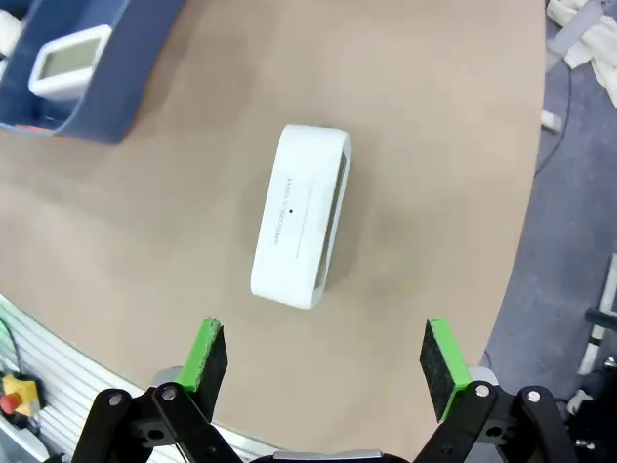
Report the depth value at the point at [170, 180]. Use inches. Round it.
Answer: 14 in
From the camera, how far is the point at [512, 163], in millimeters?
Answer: 297 mm
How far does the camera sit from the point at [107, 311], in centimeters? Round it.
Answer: 35 cm
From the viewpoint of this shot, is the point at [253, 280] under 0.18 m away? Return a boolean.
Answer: false
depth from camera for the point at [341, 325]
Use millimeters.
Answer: 316 mm
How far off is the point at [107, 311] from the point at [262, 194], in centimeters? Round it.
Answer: 22 cm
